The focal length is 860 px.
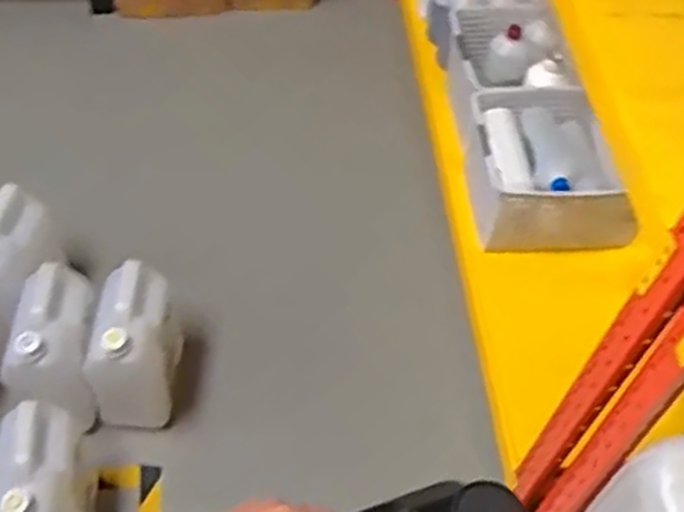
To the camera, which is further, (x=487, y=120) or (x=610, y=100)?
(x=487, y=120)

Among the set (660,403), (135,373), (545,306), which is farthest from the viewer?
(545,306)

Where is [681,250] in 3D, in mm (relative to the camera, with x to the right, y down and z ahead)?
(348, -5, 879)

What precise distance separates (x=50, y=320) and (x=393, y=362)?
0.621 m

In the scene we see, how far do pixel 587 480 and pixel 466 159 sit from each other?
2.705 feet

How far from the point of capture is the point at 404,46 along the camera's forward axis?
2.446 m

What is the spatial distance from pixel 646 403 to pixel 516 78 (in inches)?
38.65

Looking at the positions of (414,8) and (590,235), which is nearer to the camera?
(590,235)

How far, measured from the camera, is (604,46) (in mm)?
1088

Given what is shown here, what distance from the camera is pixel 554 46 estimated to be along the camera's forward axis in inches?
70.86

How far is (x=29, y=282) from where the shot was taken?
1.477 m

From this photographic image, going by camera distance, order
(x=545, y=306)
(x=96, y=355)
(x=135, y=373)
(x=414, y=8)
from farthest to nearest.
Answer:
1. (x=414, y=8)
2. (x=545, y=306)
3. (x=135, y=373)
4. (x=96, y=355)

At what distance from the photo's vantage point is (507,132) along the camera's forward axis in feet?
5.506

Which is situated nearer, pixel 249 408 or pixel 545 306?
pixel 249 408

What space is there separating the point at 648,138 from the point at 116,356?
2.900 feet

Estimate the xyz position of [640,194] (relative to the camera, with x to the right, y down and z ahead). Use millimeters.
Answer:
(325, -67, 932)

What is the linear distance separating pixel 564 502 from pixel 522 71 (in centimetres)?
93.1

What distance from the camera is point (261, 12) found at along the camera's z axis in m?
2.402

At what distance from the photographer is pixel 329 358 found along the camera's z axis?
1647 millimetres

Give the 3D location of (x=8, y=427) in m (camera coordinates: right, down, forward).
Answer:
(-0.505, 0.260, 1.293)

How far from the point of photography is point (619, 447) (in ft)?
3.730

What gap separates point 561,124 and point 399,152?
852mm

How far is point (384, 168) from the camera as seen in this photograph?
259.8 cm
